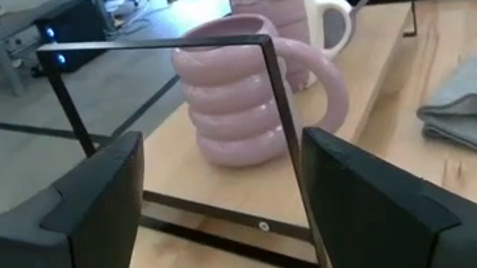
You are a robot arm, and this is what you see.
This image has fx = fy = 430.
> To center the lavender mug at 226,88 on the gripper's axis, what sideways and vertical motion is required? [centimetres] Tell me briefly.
You'd move 2.3 cm to the right and 6.2 cm down.
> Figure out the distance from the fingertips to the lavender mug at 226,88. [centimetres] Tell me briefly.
20.5 cm in a straight line.
